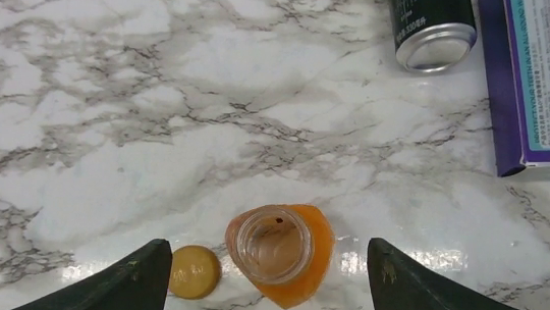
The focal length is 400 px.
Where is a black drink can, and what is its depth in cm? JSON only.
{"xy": [426, 2], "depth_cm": 27.4}
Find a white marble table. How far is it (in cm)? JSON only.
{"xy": [109, 103], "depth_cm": 33.6}
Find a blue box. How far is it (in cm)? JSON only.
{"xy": [536, 52], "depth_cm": 27.5}
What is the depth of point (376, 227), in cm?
29.9
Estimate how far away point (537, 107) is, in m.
0.267
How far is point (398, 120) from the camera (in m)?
0.314
